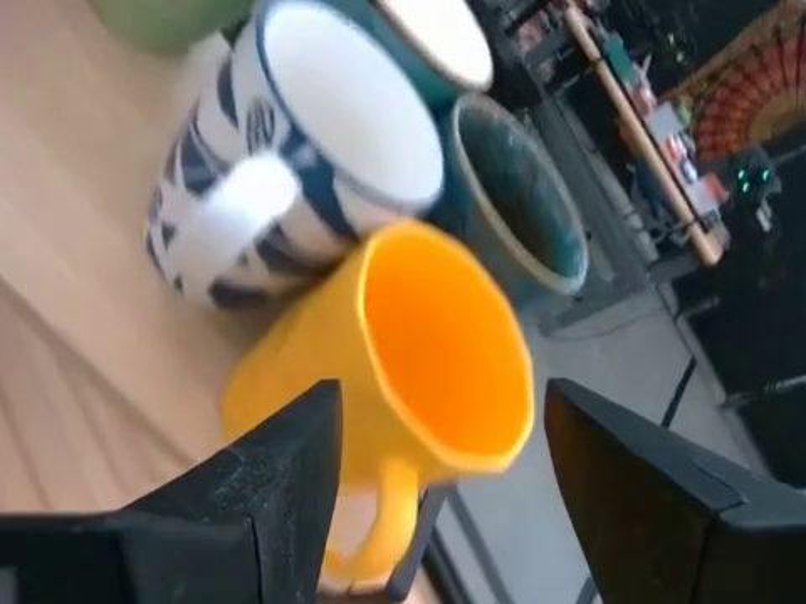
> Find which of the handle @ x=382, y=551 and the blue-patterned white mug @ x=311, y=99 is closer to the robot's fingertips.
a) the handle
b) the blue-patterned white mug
a
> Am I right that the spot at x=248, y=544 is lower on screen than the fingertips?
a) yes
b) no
a
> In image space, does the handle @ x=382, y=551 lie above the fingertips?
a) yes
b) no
b
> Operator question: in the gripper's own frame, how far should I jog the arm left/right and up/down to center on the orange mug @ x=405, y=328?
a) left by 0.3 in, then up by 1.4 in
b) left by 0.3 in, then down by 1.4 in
b
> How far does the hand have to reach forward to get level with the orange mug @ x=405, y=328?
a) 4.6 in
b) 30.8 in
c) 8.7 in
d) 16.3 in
a
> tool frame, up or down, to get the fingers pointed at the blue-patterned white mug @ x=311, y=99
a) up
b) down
a
